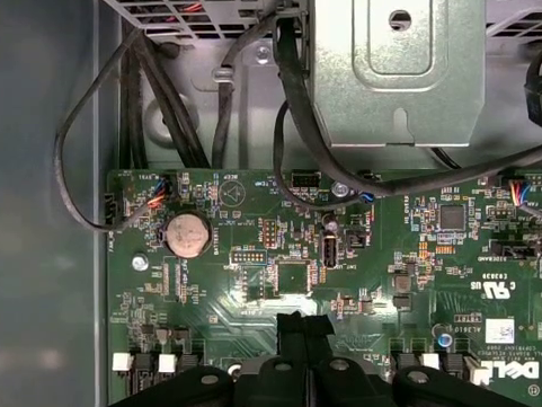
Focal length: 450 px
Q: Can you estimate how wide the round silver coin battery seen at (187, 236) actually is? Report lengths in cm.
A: 2 centimetres.
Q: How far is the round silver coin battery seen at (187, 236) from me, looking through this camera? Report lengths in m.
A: 0.20 metres.
